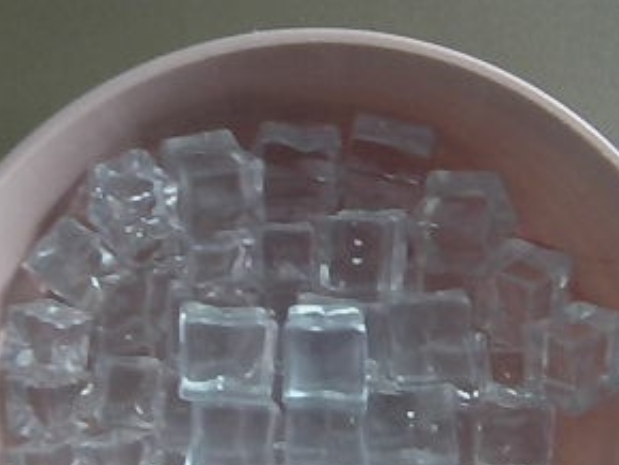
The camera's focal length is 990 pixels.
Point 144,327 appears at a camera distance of 27.2 cm.
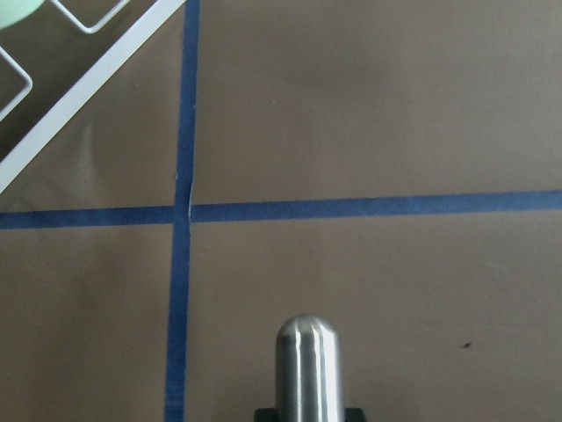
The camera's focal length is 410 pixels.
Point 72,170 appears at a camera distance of 23.2 cm.
